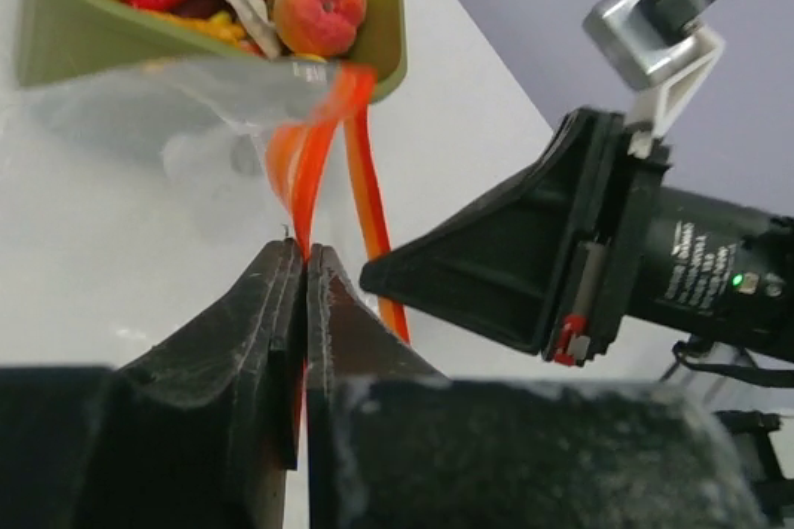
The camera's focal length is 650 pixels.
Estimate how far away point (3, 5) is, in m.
0.527
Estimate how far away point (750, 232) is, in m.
0.242
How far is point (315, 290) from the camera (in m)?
0.112
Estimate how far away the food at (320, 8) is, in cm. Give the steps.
Physical span ≈ 7.6 cm
Edge pixels: (274, 1), (365, 16)
Apparent span = √((365 - 274)² + (16 - 1)²) = 92 px
Depth = focal length · physical span / apparent span = 650 · 7.6 / 92 = 53.7 cm
